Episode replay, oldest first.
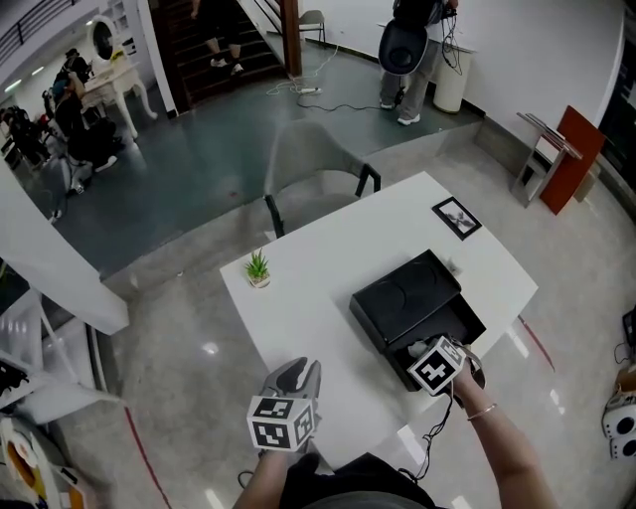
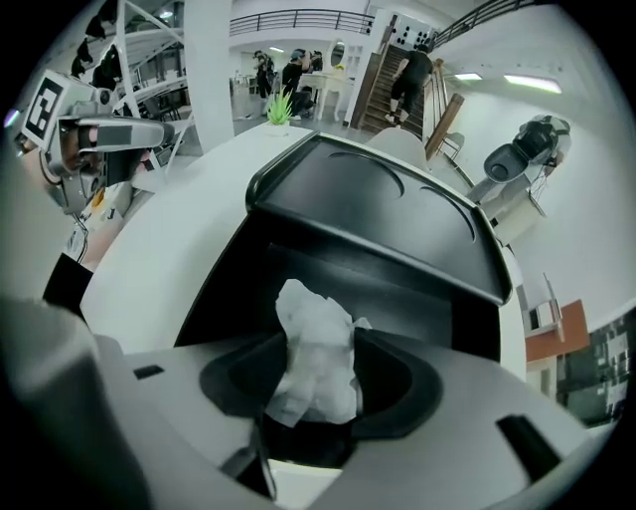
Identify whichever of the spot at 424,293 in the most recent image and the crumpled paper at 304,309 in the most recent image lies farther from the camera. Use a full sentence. From the camera's viewpoint, the farther of the spot at 424,293 in the most recent image and the crumpled paper at 304,309 in the most recent image is the spot at 424,293 in the most recent image.
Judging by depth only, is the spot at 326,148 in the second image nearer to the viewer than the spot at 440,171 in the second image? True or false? True
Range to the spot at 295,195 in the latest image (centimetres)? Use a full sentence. The spot at 295,195 in the latest image appears at a camera distance of 9.9 cm.
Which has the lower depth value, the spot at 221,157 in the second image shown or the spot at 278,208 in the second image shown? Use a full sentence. Of the spot at 221,157 in the second image shown and the spot at 278,208 in the second image shown, nearest the camera position is the spot at 278,208 in the second image shown.
